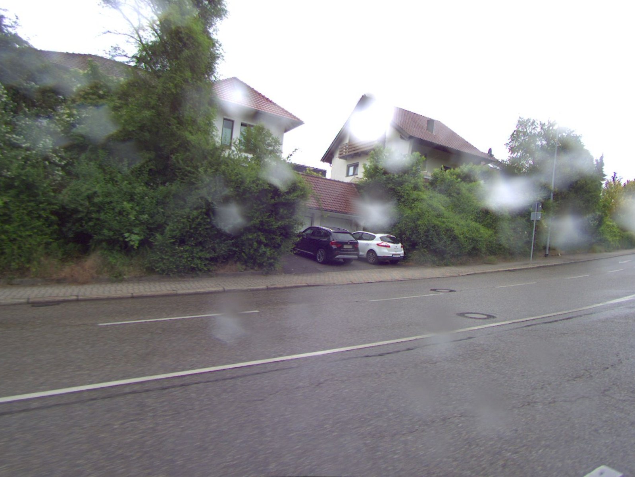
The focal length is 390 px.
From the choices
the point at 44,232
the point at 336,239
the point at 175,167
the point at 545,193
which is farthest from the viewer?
the point at 545,193

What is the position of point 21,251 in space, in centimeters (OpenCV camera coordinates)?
(-786, 34, 1024)

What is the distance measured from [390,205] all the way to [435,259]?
3.77m

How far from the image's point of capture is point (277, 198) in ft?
44.2

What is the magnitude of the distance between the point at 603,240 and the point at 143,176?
48.5m

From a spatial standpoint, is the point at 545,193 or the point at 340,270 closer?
the point at 340,270

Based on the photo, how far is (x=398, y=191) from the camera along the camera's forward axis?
2167 cm

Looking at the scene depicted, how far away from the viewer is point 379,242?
60.8 ft

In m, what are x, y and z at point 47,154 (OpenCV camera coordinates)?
(-8.27, -2.47, 11.86)

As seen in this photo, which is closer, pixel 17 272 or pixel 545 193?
pixel 17 272

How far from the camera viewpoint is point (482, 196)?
2588 centimetres

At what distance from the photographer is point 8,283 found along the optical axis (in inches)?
396

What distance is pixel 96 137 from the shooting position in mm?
13352

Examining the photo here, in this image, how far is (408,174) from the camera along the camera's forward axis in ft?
72.7

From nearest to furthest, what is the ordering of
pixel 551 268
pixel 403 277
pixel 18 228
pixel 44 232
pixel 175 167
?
pixel 18 228 < pixel 44 232 < pixel 175 167 < pixel 403 277 < pixel 551 268

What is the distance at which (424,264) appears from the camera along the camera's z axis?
1911 cm

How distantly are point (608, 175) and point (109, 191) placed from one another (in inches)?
3194

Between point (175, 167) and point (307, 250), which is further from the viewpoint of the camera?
point (307, 250)

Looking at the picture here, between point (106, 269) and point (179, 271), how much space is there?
208 centimetres

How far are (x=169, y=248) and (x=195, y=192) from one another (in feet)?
6.19

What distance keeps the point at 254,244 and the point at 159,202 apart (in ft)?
11.1

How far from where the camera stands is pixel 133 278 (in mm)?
11661

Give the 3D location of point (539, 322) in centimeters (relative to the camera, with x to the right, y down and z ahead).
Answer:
(409, 150, 726)
